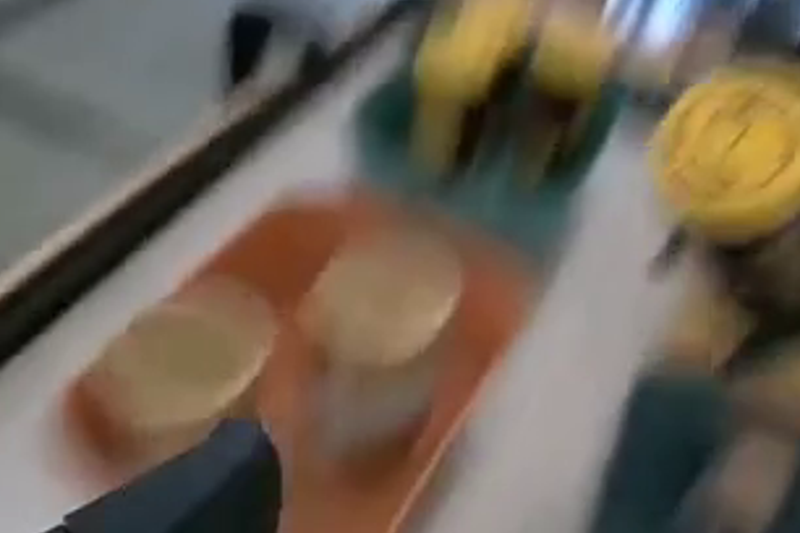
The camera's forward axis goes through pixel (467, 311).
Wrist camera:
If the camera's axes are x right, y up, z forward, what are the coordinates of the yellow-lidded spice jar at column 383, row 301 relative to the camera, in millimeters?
[-35, 4, 345]
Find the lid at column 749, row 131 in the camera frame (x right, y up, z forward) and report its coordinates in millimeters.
[94, 60, 284]
